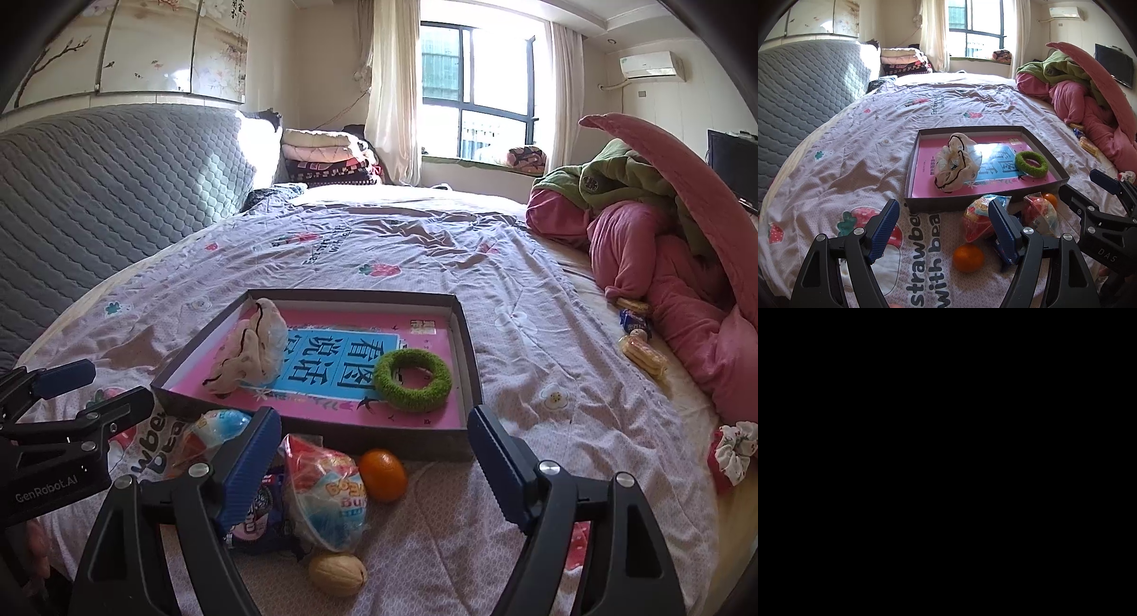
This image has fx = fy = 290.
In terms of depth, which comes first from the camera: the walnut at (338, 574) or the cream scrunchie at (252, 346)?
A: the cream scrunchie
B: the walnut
B
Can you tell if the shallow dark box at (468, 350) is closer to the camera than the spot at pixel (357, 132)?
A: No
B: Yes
B
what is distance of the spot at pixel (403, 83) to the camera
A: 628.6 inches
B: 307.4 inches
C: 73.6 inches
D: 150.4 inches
C
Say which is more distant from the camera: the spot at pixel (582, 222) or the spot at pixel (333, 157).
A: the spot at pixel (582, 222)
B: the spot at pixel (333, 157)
B
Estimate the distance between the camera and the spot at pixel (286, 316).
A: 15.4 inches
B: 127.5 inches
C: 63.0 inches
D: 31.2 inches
A
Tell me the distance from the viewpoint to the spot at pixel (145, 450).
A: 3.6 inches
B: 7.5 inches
B
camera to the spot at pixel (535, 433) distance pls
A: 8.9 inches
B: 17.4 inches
A
